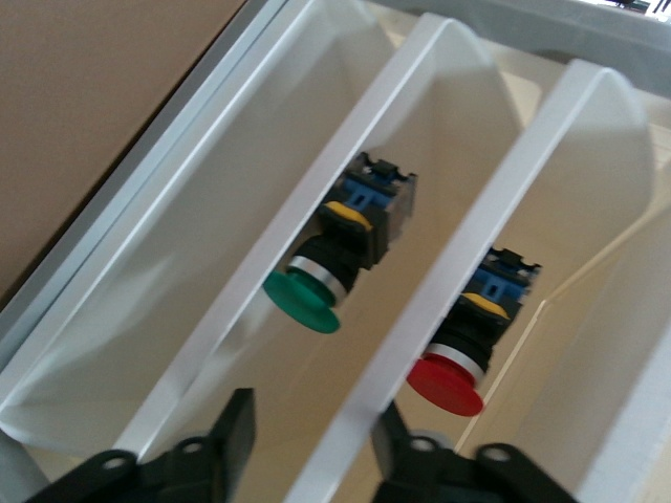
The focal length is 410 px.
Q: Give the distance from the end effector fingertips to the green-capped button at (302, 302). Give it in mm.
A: ~44mm.
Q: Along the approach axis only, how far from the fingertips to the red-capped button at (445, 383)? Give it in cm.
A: ~0.9cm.
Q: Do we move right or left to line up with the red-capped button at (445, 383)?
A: Right.
